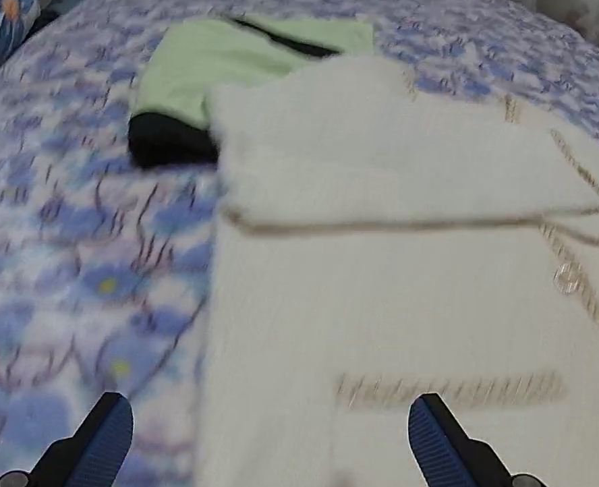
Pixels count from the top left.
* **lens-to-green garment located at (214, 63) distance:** 452 millimetres
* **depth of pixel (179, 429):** 204 millimetres
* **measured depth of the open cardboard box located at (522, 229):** not in this picture
